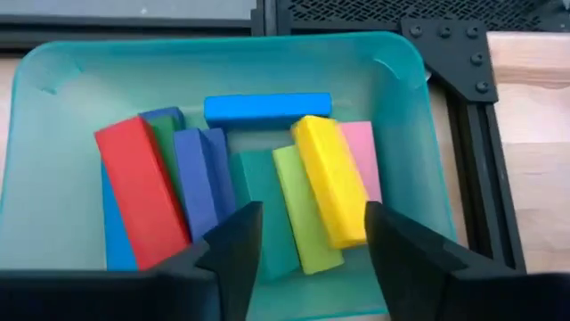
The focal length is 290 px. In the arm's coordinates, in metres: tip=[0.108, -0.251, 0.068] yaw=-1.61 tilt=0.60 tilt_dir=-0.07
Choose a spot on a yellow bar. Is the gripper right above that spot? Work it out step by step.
Yellow bar: pixel (331, 179)
Where the gripper would land: (303, 218)
Error right in the image ≈ 0.014 m
Error up in the image ≈ 0.021 m
Image right, in the arm's axes = (cos(yaw), sin(yaw)) = (cos(-1.61), sin(-1.61)) = (-0.039, -0.999)
Image up, in the arm's axes = (-sin(yaw), cos(yaw)) = (0.999, -0.039)
Move = error right * image right + error up * image up = 0.014 * (-0.039, -0.999) + 0.021 * (0.999, -0.039) = (0.020, -0.015) m
Target = tip + move = (0.108, -0.251) + (0.020, -0.015) = (0.128, -0.266) m
Distance to move = sqrt(0.020^2 + (-0.015)^2) = 0.025 m
Lined up (within 0.02 m)? 0.025 >= 0.02, so no
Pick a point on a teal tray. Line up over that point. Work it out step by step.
Teal tray: pixel (53, 205)
Where the gripper would land: (303, 218)
Error right in the image ≈ -0.122 m
Error up in the image ≈ 0.004 m
Image right, in the arm's axes = (cos(yaw), sin(yaw)) = (cos(-1.61), sin(-1.61)) = (-0.039, -0.999)
Image up, in the arm's axes = (-sin(yaw), cos(yaw)) = (0.999, -0.039)
Move = error right * image right + error up * image up = -0.122 * (-0.039, -0.999) + 0.004 * (0.999, -0.039) = (0.009, 0.122) m
Target = tip + move = (0.108, -0.251) + (0.009, 0.122) = (0.117, -0.129) m
Distance to move = sqrt(0.009^2 + 0.122^2) = 0.122 m
Lined up before moving (within 0.02 m)? 0.122 >= 0.02, so no
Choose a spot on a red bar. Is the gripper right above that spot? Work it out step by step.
Red bar: pixel (141, 191)
Where the gripper would land: (303, 218)
Error right in the image ≈ -0.080 m
Error up in the image ≈ 0.011 m
Image right, in the arm's axes = (cos(yaw), sin(yaw)) = (cos(-1.61), sin(-1.61)) = (-0.039, -0.999)
Image up, in the arm's axes = (-sin(yaw), cos(yaw)) = (0.999, -0.039)
Move = error right * image right + error up * image up = -0.080 * (-0.039, -0.999) + 0.011 * (0.999, -0.039) = (0.014, 0.079) m
Target = tip + move = (0.108, -0.251) + (0.014, 0.079) = (0.122, -0.172) m
Distance to move = sqrt(0.014^2 + 0.079^2) = 0.080 m
Lined up (within 0.02 m)? 0.080 >= 0.02, so no
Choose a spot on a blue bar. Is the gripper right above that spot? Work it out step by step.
Blue bar: pixel (268, 107)
Where the gripper would land: (303, 218)
Error right in the image ≈ -0.021 m
Error up in the image ≈ 0.063 m
Image right, in the arm's axes = (cos(yaw), sin(yaw)) = (cos(-1.61), sin(-1.61)) = (-0.039, -0.999)
Image up, in the arm's axes = (-sin(yaw), cos(yaw)) = (0.999, -0.039)
Move = error right * image right + error up * image up = -0.021 * (-0.039, -0.999) + 0.063 * (0.999, -0.039) = (0.064, 0.019) m
Target = tip + move = (0.108, -0.251) + (0.064, 0.019) = (0.172, -0.232) m
Distance to move = sqrt(0.064^2 + 0.019^2) = 0.067 m
Lined up (within 0.02 m)? 0.067 >= 0.02, so no
